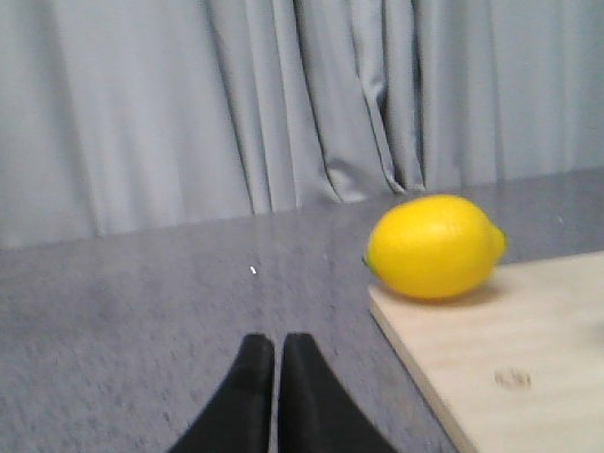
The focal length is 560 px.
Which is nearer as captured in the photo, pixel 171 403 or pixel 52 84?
pixel 171 403

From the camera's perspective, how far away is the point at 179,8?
0.637 metres

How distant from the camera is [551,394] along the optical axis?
27.8cm

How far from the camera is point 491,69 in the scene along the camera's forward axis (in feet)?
2.439

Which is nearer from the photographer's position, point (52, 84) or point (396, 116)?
point (52, 84)

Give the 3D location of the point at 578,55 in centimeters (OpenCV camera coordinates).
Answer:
(35.4, -22.0, 74.3)

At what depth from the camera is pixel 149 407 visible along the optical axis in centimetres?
32.9

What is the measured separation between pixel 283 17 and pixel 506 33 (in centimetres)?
30.2

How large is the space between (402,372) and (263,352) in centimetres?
25.5

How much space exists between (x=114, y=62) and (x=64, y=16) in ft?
0.243

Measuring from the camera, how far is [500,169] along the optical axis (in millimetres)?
793

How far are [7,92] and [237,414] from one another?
0.657m

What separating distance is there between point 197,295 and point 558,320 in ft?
0.916

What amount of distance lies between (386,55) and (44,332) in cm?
49.0

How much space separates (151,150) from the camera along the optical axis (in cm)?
68.5

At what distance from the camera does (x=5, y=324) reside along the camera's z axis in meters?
0.466

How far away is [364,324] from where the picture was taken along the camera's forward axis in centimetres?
40.3

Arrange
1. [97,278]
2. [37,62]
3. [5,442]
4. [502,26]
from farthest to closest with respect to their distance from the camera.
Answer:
[502,26], [37,62], [97,278], [5,442]

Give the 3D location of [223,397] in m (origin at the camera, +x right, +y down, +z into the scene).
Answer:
(-0.012, 0.026, 0.086)

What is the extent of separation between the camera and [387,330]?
1.227ft

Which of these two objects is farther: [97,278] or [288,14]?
[288,14]

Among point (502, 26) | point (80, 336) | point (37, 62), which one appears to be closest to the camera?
point (80, 336)

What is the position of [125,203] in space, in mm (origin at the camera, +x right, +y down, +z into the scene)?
(-222, -29, 701)
